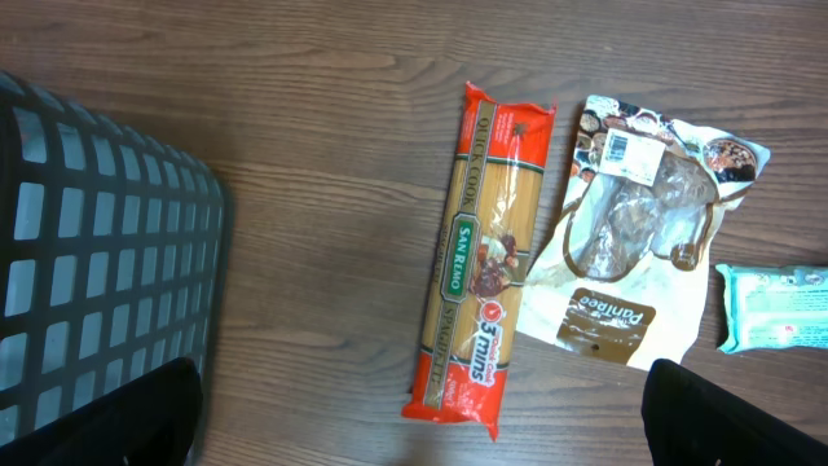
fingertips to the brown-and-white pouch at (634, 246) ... 334 mm
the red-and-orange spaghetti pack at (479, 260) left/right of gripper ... right
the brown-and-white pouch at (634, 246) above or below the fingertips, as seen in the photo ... above
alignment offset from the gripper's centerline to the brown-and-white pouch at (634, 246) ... right by 192 mm and down by 99 mm
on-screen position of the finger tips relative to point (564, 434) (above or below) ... above
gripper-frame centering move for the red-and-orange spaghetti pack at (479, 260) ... right by 55 mm and down by 111 mm
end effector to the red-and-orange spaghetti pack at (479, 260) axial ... 250 mm
